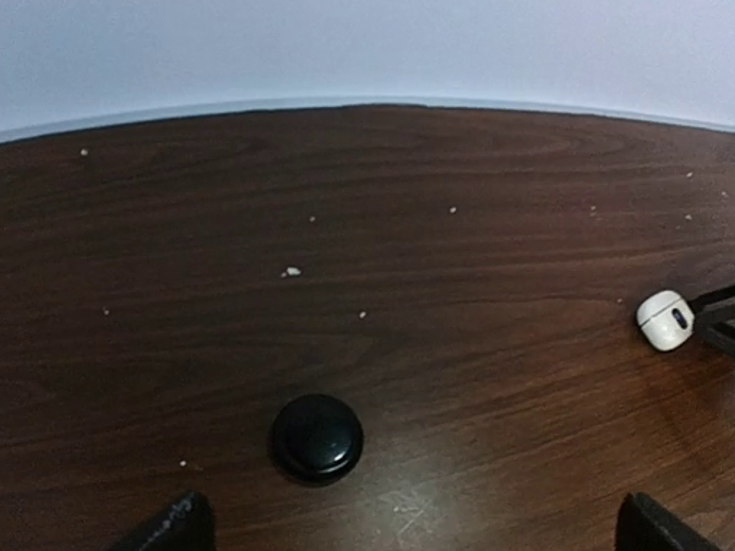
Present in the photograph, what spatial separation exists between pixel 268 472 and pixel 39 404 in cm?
14.5

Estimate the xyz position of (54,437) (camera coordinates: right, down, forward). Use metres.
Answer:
(-0.183, 0.092, 0.233)

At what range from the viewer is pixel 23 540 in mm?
197

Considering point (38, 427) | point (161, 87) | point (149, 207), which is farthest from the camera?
point (161, 87)

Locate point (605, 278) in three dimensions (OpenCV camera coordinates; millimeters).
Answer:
(195, 2, 366)

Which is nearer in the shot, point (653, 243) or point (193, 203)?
point (193, 203)

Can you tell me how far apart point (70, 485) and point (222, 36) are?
34.9 centimetres

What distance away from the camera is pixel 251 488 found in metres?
0.241

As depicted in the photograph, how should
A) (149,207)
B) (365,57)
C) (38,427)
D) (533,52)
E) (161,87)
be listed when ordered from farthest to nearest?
(533,52) > (365,57) > (161,87) > (149,207) > (38,427)

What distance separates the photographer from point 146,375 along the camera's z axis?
265 mm

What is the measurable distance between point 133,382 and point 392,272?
0.184m

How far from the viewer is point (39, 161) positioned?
13.42 inches

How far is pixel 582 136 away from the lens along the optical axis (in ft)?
1.563

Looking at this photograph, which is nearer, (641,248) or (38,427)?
(38,427)

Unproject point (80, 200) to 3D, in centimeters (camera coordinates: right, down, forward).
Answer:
(-22.0, -5.6, 32.6)

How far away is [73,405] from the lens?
0.246 meters

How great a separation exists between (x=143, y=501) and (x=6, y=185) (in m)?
0.277

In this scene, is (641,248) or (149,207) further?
(641,248)

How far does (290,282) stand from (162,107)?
0.222m

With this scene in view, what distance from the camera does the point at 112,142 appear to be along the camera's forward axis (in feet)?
1.191

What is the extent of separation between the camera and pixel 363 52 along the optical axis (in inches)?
16.39

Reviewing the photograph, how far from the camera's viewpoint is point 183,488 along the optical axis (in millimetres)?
234

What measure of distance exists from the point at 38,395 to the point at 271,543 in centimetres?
16.3
